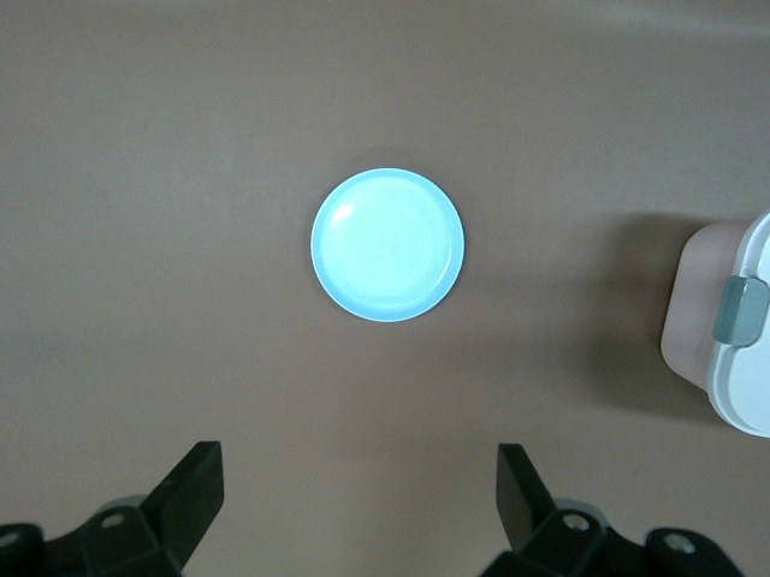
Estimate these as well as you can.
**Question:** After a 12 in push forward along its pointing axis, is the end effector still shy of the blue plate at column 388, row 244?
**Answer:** Yes.

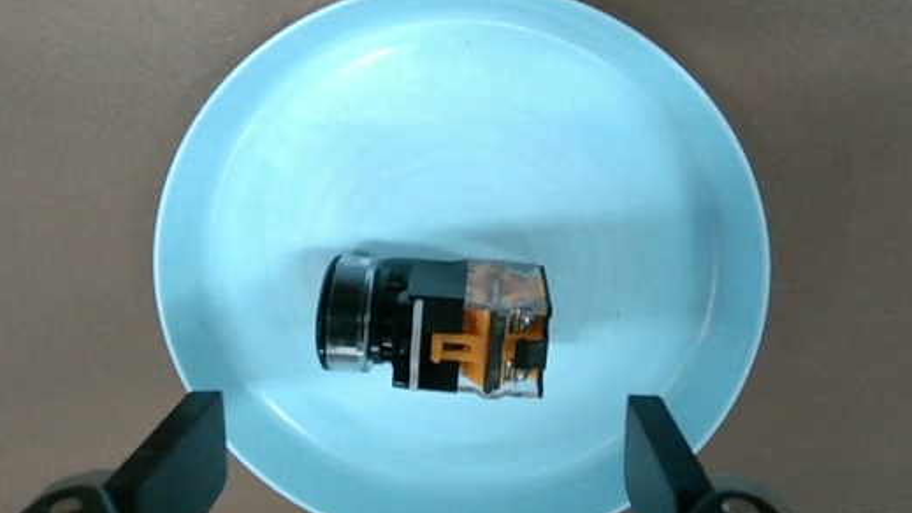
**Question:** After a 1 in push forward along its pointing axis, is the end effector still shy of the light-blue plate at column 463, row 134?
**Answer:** Yes.

